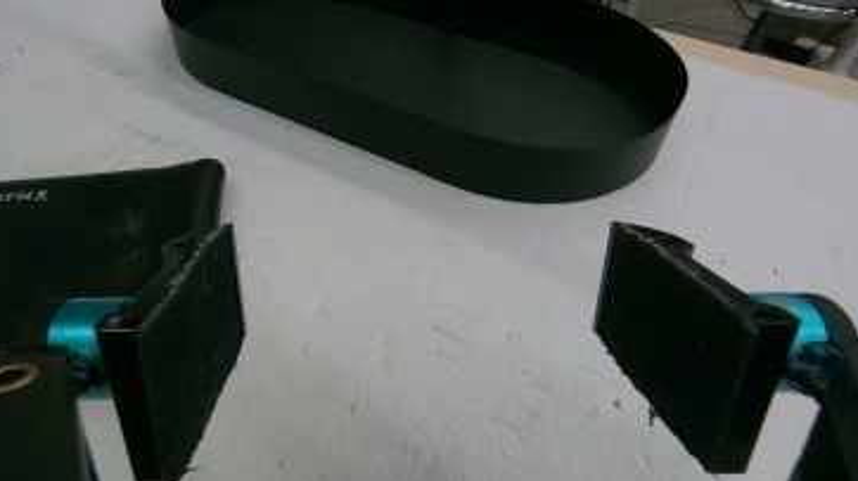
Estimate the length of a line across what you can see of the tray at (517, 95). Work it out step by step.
Physical size ≈ 21.9 cm
Edges: (245, 100), (681, 100)
Size in pixels = 681 − 245 = 436 px
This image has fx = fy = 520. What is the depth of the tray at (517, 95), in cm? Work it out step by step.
Distance = focal length × physical size ÷ size in pixels = 520 × 21.9 ÷ 436 = 26.1 cm
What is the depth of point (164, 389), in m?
0.079
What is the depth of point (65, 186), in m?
0.216
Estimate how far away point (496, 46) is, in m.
0.313
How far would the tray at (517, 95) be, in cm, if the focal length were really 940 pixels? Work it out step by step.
Distance = focal length × physical size ÷ size in pixels = 940 × 21.9 ÷ 436 = 47.2 cm
